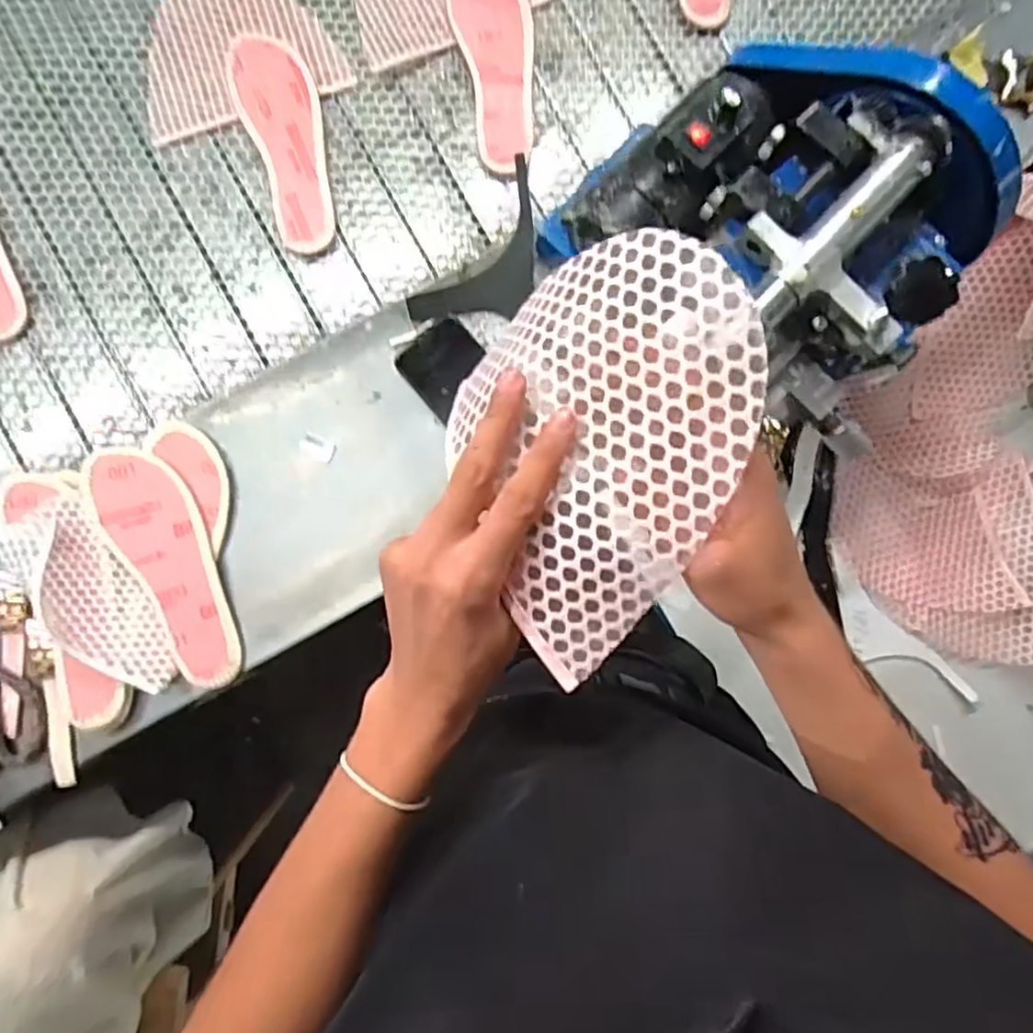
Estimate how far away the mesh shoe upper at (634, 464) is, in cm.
31.3
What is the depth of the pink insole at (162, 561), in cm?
64.5
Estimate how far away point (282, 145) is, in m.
0.683
